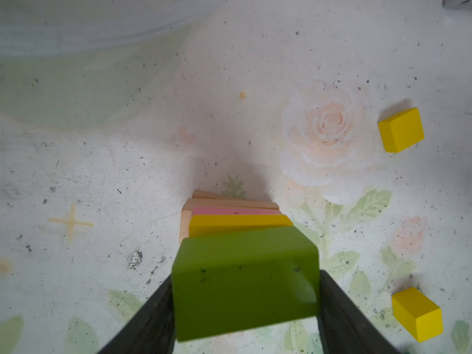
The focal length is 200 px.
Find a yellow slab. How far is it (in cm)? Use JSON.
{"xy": [204, 225], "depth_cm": 11.1}
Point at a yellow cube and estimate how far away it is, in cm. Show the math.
Position in the image: (416, 312)
Edges: (404, 326), (431, 300)
Apparent size = sqrt((431 - 404)^2 + (326 - 300)^2) = 37 px
Real size: about 3.9 cm
Depth = focal length * real size / apparent size = 200 * 3.9 / 37 = 21.1 cm
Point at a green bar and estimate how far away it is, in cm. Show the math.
Position in the image: (245, 278)
Edges: (172, 290), (319, 273)
Apparent size = sqrt((319 - 172)^2 + (290 - 273)^2) = 148 px
Real size: about 6.2 cm
Depth = focal length * real size / apparent size = 200 * 6.2 / 148 = 8.4 cm
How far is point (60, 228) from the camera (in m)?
0.169
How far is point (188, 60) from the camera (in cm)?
16.5
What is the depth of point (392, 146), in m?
0.190
